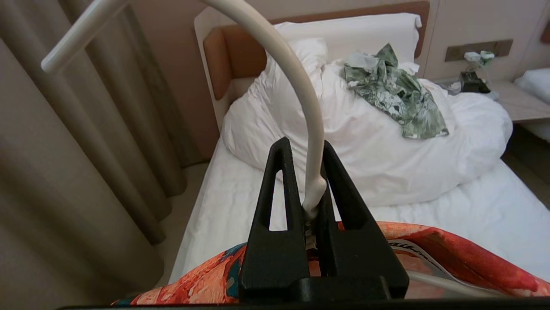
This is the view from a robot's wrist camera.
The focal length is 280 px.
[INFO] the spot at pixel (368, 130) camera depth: 0.919 metres
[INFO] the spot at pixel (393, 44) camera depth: 1.414 metres
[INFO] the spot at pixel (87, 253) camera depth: 1.369 metres
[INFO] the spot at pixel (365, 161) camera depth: 0.943 metres
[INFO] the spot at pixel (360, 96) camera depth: 0.942 metres
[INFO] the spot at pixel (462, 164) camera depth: 0.958 metres
